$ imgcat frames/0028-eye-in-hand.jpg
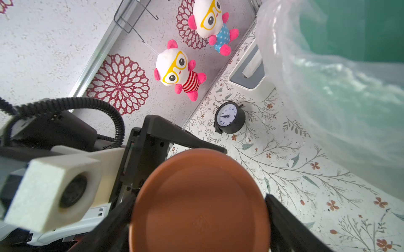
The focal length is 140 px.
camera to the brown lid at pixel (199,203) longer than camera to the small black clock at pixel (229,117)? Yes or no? No
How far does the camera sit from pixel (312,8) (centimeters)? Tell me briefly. Roughly 11.3 cm.
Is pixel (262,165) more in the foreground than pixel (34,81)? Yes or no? Yes
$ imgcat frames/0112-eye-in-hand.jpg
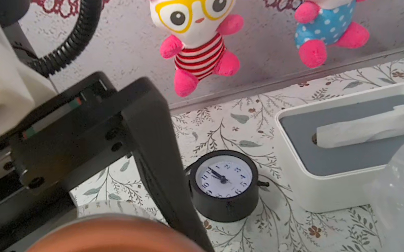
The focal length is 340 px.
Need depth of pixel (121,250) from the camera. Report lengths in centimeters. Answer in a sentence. Pixel (121,250) sits about 7.1 cm away.
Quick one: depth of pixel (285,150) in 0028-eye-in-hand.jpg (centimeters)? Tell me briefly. Close to 31.5 cm.
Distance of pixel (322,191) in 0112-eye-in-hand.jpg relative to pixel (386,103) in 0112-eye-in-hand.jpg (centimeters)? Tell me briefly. Roughly 16.1 cm in a straight line.
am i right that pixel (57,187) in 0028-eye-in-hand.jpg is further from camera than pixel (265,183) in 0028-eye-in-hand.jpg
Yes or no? No
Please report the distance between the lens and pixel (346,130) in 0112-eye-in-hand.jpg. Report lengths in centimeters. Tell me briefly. Depth: 44.7 cm.
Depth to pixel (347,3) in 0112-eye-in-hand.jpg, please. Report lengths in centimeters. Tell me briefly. Around 60.5 cm.
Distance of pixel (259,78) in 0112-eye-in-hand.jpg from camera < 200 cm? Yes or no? Yes
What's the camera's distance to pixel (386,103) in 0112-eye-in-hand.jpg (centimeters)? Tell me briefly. 51.9 cm, roughly.
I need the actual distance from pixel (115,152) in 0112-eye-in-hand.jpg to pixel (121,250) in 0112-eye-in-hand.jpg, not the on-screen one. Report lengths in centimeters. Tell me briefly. Approximately 9.4 cm.
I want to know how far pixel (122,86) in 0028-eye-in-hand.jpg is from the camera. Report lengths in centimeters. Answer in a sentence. Pixel (122,86) in 0028-eye-in-hand.jpg sits about 52.6 cm away.
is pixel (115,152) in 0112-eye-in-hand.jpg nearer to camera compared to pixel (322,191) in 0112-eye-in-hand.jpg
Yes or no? Yes
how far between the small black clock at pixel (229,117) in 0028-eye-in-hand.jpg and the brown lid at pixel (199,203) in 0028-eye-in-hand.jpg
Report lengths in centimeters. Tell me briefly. 35.7 cm
